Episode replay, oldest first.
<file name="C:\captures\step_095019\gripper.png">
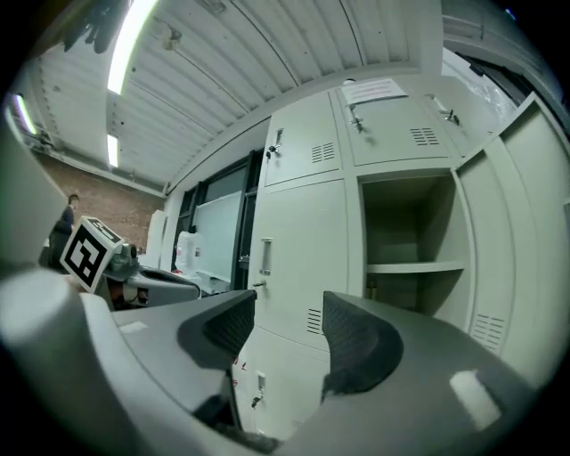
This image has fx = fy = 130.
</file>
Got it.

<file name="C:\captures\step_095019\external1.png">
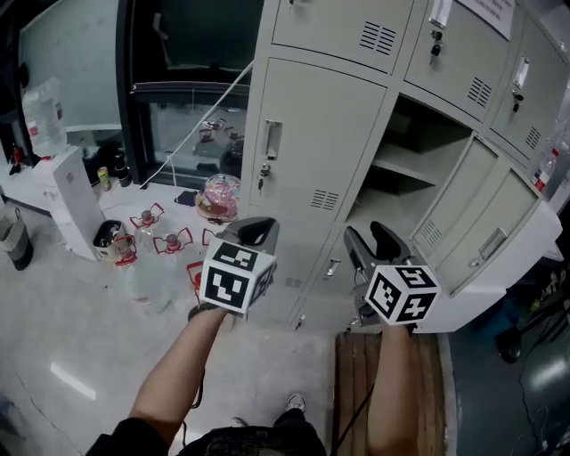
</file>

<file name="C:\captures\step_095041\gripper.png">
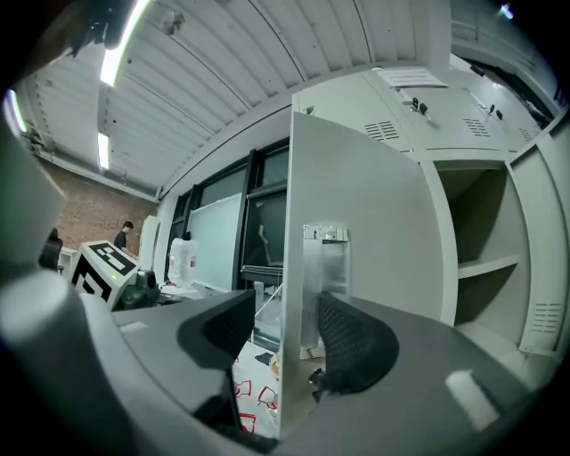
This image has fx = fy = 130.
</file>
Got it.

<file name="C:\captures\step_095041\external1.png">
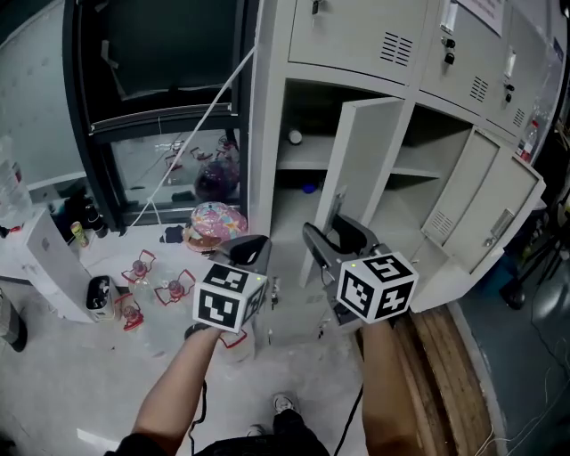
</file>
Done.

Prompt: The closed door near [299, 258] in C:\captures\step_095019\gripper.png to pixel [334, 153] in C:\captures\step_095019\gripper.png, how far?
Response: 299 millimetres

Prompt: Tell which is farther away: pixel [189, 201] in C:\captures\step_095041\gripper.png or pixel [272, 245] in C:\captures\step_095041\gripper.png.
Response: pixel [189, 201] in C:\captures\step_095041\gripper.png

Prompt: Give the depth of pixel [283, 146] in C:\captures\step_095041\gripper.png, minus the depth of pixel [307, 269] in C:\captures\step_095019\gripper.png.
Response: 1249 millimetres

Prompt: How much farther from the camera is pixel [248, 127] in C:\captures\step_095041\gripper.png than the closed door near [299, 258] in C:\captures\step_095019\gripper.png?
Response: 1036 millimetres

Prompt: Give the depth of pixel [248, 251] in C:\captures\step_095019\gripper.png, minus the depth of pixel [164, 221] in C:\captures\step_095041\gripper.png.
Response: -1041 millimetres

